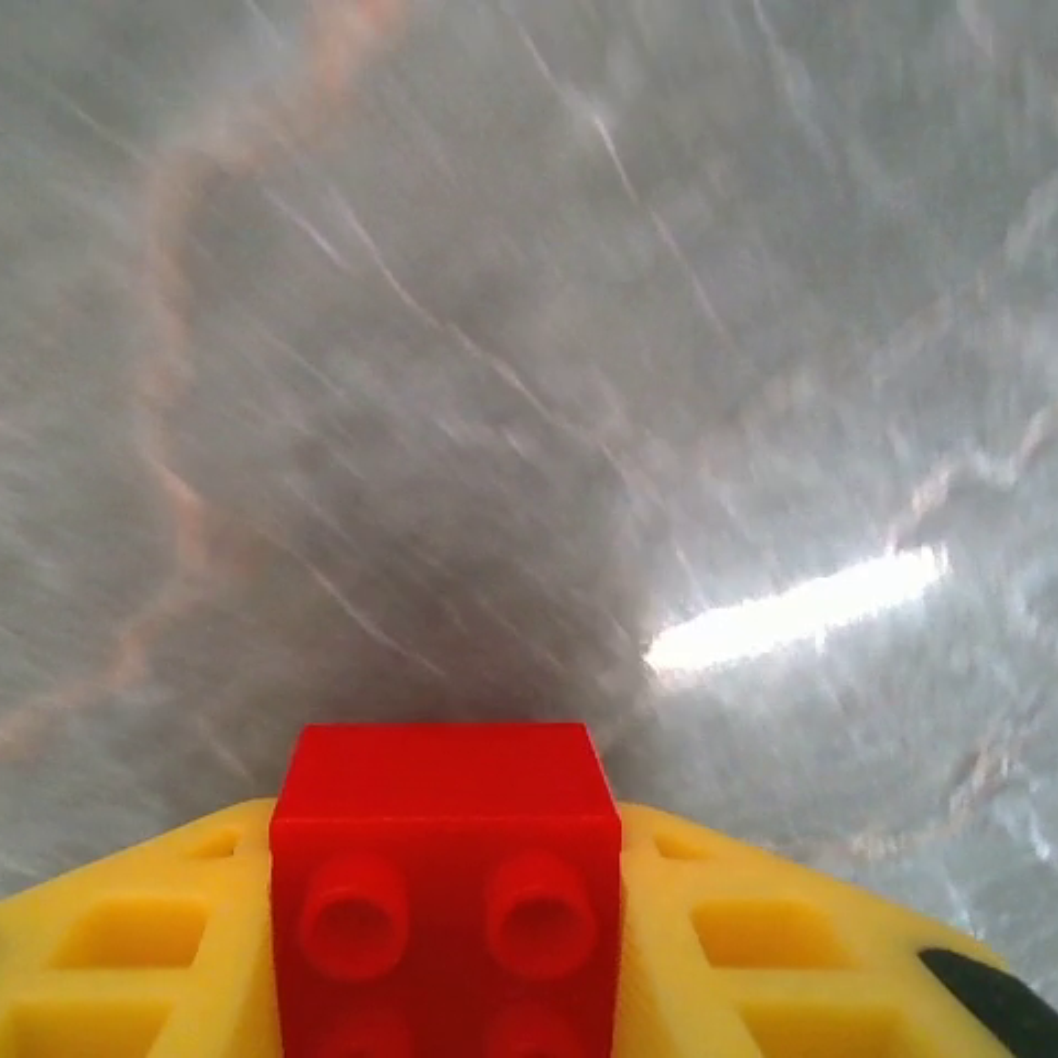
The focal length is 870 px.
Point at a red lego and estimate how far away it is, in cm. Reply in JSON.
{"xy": [448, 887], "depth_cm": 7.5}
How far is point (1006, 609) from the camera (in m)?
0.104
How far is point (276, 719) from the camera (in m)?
0.104
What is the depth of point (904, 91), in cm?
9.3
